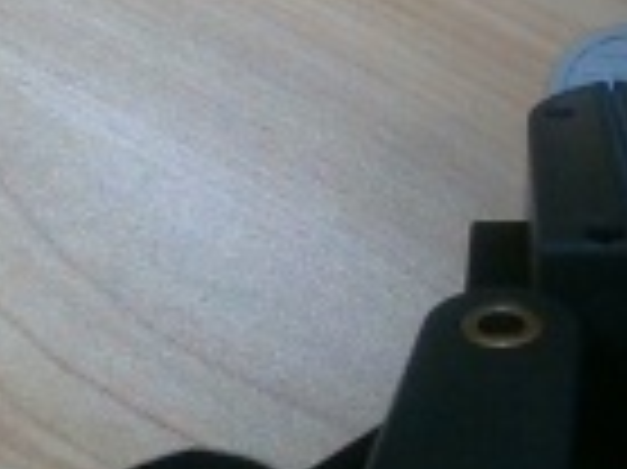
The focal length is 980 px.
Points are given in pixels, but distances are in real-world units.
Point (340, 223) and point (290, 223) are 6 millimetres apart.
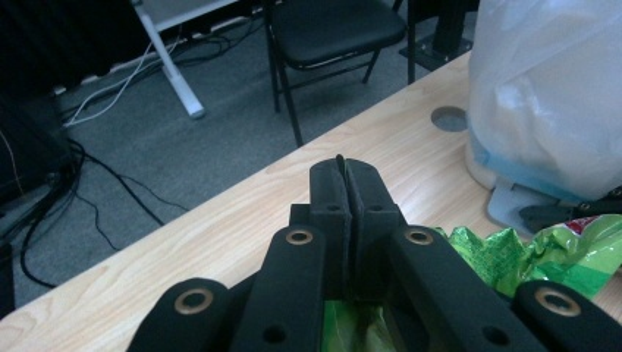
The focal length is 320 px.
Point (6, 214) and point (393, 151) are 1449 millimetres apart.
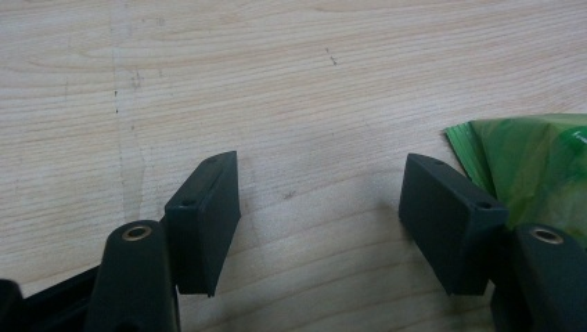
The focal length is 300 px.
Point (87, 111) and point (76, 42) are 46 millimetres apart.
